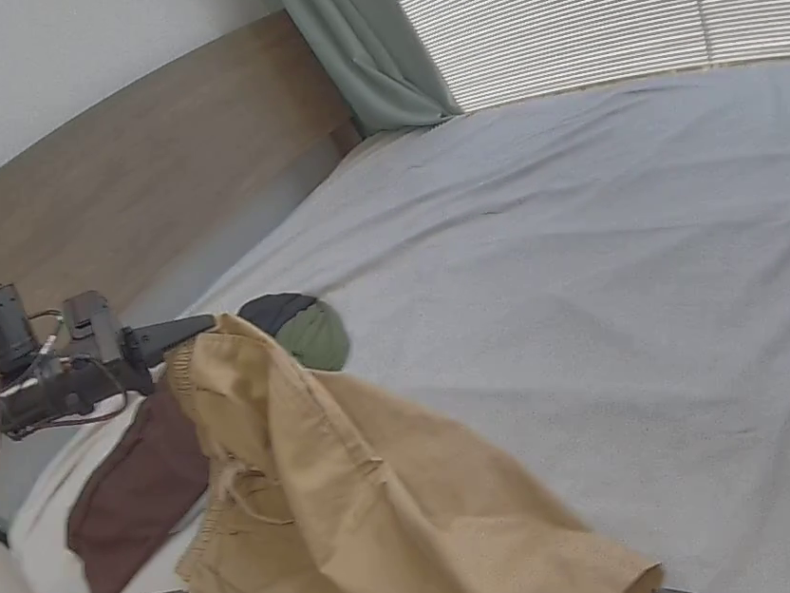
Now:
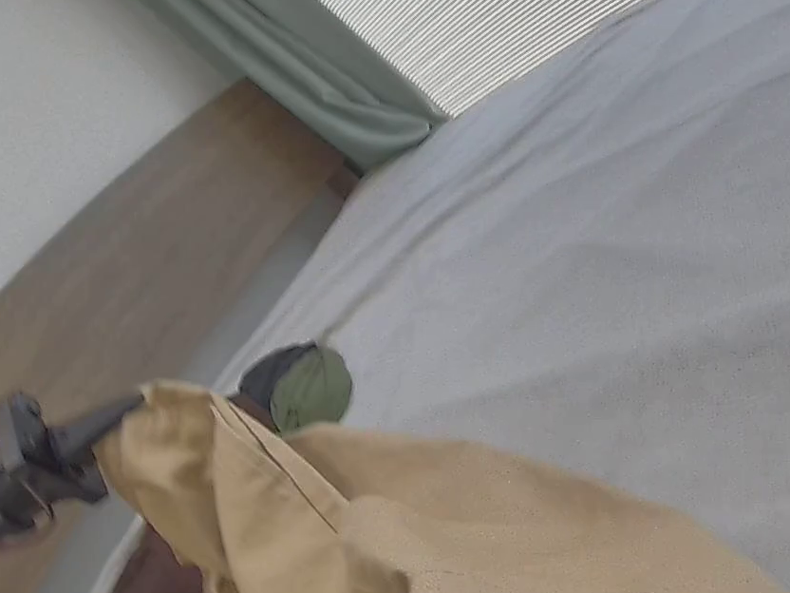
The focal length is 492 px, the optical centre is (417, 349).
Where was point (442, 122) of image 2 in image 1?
[455, 115]
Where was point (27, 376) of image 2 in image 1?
[20, 253]
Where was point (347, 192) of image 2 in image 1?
[348, 149]
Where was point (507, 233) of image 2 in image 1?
[504, 262]
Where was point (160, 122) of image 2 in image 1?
[195, 32]
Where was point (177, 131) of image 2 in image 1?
[208, 46]
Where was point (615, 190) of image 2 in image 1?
[596, 264]
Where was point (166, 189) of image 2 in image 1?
[186, 101]
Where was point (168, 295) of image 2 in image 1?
[166, 204]
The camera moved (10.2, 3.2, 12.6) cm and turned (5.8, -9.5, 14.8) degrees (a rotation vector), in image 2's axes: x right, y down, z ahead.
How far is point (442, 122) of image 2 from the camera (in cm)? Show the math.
In image 1: (455, 115)
Lens distortion: too large to triangulate
Depth by eye: about 125.5 cm
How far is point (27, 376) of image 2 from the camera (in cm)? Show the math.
In image 1: (20, 253)
Lens distortion: too large to triangulate
Depth by eye: about 80.1 cm
